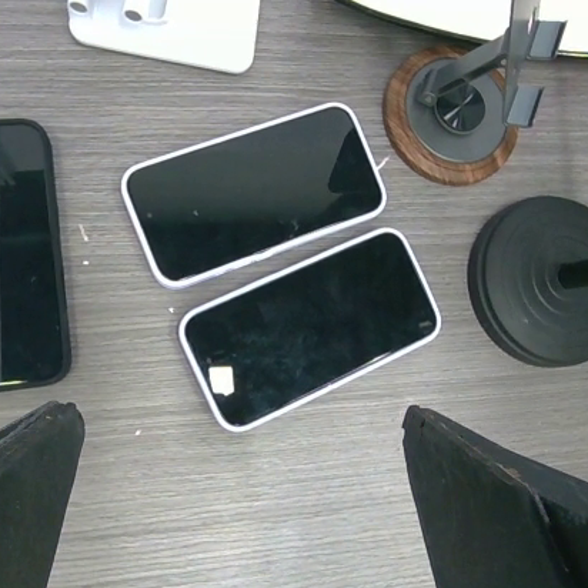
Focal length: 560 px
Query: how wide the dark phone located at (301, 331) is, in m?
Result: Somewhere near 0.073m.
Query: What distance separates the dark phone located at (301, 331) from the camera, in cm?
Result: 32.6cm, roughly.
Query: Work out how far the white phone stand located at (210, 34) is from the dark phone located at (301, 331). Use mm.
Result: My estimate is 189mm.
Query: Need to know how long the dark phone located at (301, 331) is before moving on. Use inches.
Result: 5.8in or so.
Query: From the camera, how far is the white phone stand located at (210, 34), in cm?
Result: 33.8cm or so.
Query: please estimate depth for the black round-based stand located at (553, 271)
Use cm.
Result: It's roughly 34.8cm from the lens.
